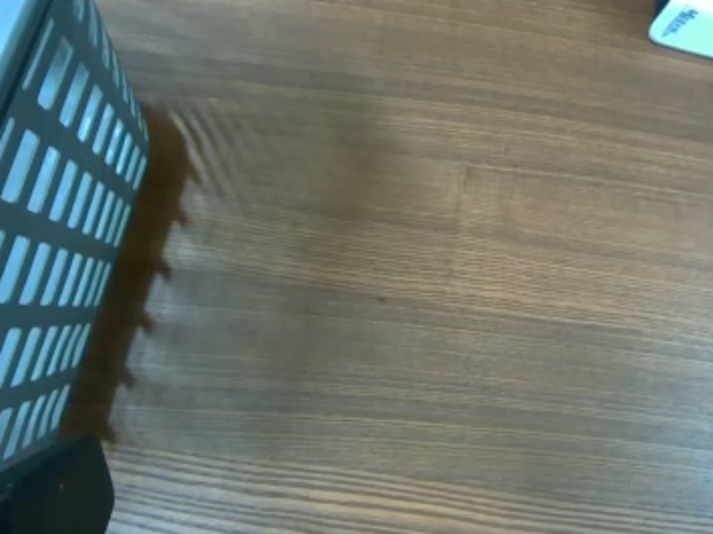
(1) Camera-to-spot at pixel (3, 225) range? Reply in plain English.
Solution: 24.3 centimetres.
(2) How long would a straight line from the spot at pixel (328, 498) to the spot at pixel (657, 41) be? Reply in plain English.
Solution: 41.9 centimetres or so.
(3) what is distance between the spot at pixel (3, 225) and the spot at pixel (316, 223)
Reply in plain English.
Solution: About 23.8 centimetres, straight-line.
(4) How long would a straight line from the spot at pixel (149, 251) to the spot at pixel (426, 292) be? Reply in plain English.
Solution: approx 18.9 centimetres
